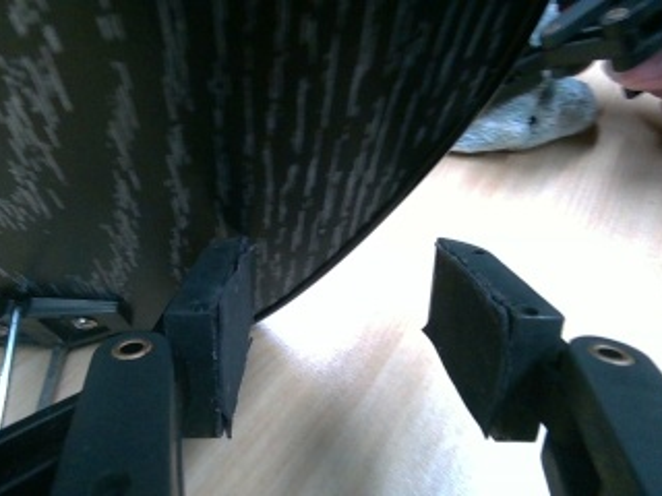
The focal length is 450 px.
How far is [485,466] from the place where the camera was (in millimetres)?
124

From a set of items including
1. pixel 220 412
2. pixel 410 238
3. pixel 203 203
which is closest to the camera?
pixel 220 412

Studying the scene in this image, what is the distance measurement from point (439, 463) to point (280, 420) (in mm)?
45

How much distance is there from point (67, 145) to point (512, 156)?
202 millimetres

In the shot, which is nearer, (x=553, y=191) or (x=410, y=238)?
(x=410, y=238)

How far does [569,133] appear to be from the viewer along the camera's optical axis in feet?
0.742

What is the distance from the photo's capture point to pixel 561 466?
0.068m

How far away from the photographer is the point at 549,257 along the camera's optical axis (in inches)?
7.10

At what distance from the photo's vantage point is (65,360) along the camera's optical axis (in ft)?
0.421

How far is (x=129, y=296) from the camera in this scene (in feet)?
0.362

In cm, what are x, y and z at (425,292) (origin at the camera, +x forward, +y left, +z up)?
(16.4, -3.3, -1.6)

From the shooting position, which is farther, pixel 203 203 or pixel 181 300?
pixel 203 203

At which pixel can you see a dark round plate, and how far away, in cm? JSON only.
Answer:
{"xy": [170, 133], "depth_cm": 8.5}

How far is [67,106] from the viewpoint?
0.077m

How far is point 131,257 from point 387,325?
3.44 inches

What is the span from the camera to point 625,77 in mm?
186

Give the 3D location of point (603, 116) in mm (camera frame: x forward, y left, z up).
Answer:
(257, -149, 72)

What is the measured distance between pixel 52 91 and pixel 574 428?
9.9 cm
